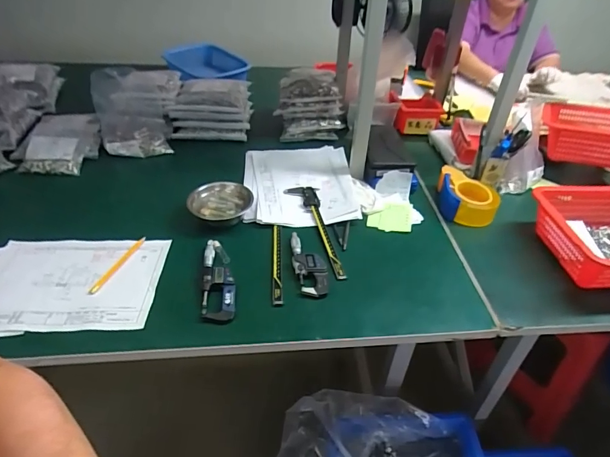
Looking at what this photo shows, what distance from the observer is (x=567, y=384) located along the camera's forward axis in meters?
1.148

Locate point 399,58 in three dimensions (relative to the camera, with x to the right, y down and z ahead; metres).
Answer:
(0.250, -0.447, 1.085)

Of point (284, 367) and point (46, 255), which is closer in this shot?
point (46, 255)

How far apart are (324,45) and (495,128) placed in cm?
50.8

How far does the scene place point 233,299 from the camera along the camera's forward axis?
68.6cm

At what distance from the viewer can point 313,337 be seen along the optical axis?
2.076 ft

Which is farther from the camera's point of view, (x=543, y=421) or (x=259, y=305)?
(x=543, y=421)

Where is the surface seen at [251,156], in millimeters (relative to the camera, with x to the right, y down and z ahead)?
(-129, -175, 1015)

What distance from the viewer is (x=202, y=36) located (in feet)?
3.811

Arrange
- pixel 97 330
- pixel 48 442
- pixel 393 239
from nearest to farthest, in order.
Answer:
pixel 48 442, pixel 97 330, pixel 393 239

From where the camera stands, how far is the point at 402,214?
865 mm

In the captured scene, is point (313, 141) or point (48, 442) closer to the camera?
point (48, 442)

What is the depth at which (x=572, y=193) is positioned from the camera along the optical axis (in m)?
0.794

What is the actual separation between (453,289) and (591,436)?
81.9cm

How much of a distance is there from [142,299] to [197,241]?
0.489 feet

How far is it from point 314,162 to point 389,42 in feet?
1.224

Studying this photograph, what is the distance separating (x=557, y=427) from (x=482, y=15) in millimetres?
1342

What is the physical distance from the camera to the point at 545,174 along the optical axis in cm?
99.9

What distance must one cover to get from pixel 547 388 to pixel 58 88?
1.587 meters

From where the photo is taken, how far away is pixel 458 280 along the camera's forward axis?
73.4 centimetres

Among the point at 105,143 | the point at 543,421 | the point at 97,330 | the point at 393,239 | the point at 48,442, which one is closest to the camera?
the point at 48,442

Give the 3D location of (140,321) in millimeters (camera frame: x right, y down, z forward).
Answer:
(-251, 142, 649)

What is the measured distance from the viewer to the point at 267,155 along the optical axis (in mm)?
1012
